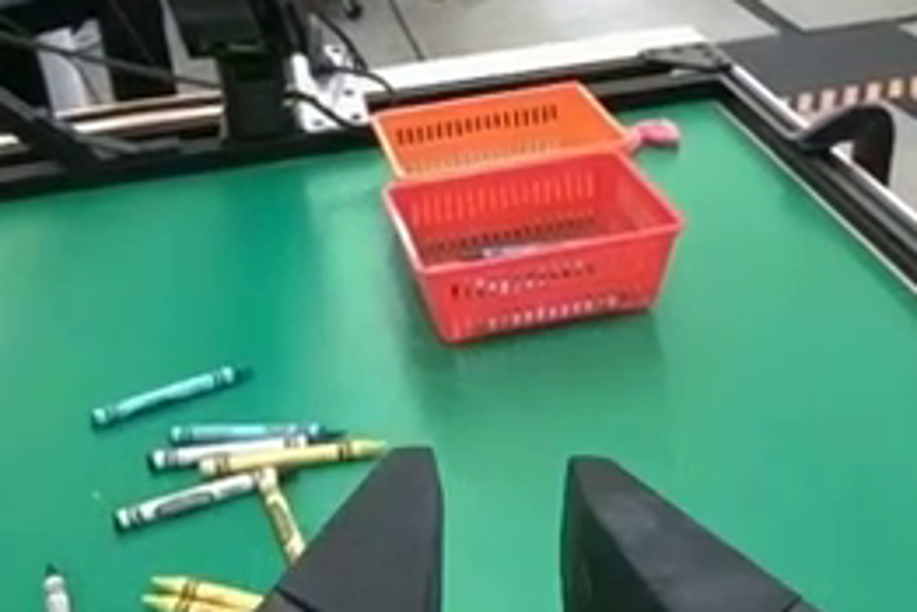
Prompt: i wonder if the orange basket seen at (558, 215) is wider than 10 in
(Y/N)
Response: N

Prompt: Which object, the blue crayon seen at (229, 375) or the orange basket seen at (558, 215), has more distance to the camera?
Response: The orange basket

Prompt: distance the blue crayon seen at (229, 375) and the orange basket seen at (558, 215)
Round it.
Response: 24 cm

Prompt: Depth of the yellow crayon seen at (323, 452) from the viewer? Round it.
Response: 56 cm

